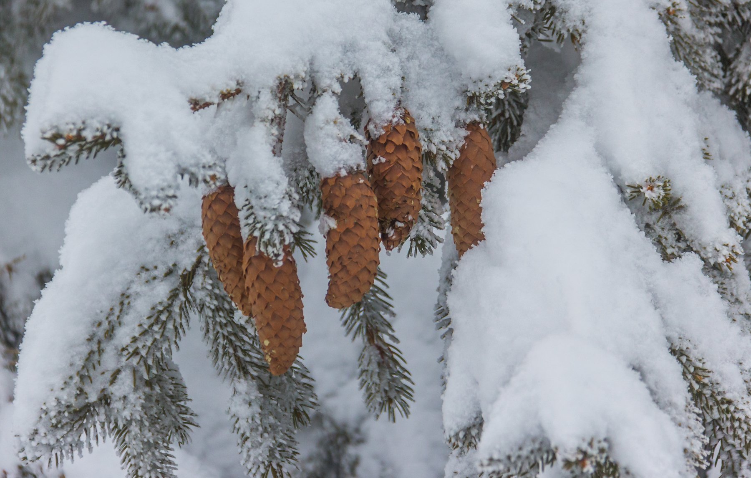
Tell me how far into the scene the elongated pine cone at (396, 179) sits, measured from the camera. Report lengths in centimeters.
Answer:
About 49.8 centimeters.
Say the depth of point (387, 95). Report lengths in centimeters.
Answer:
About 51.3 centimeters.
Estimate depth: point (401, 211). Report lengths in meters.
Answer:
About 0.506 meters.
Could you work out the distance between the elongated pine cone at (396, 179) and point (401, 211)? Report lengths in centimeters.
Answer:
About 2.8 centimeters.
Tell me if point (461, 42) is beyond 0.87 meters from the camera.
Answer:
No.
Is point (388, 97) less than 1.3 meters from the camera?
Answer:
Yes.
